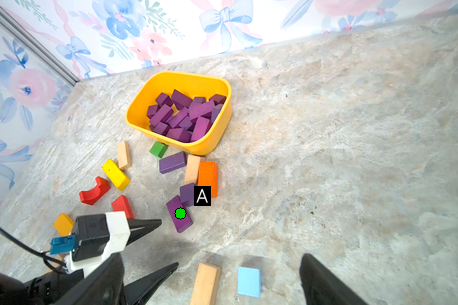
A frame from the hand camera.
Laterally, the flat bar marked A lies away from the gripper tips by 7.3 cm left.
